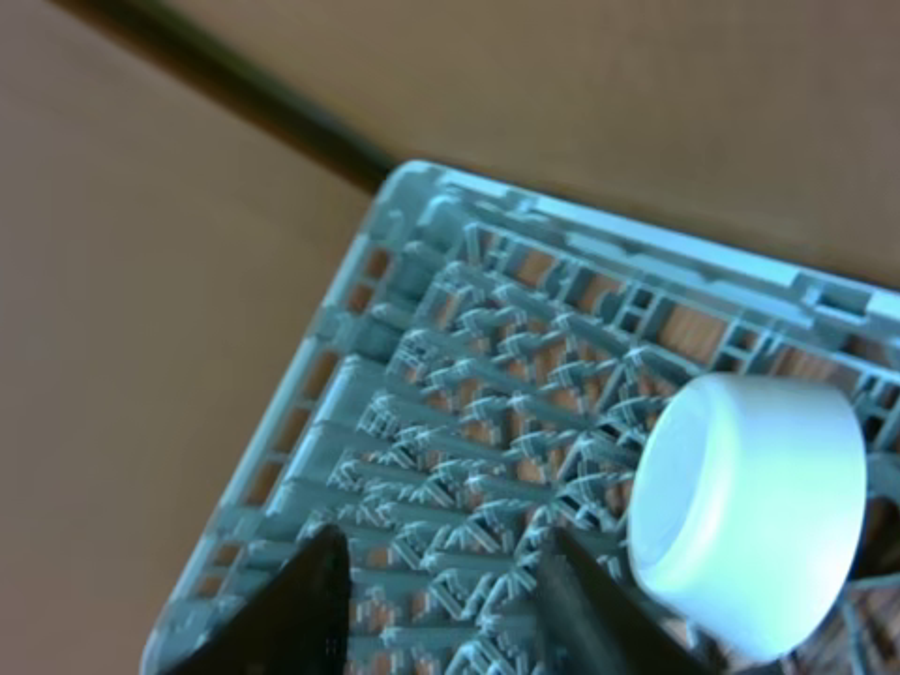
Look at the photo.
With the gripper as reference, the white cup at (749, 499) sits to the right.
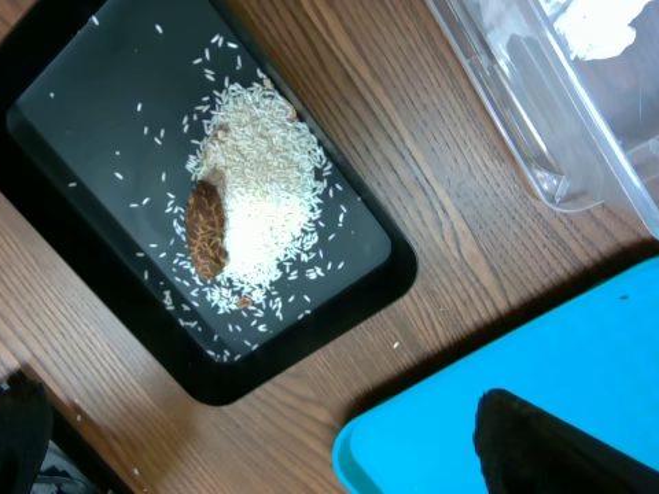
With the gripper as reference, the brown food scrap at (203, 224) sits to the left.
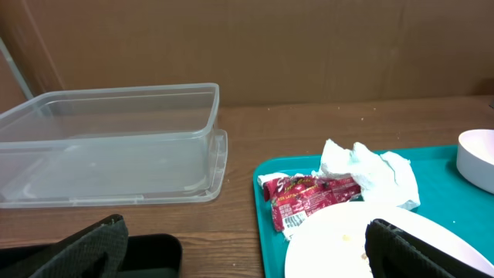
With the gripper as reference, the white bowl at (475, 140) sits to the right.
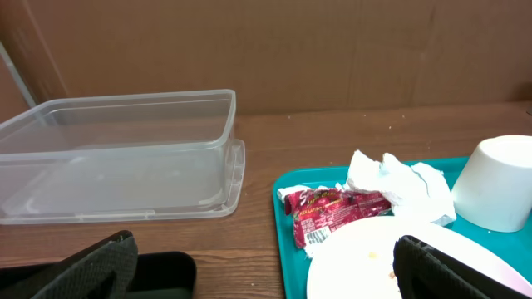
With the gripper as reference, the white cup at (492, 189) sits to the right.
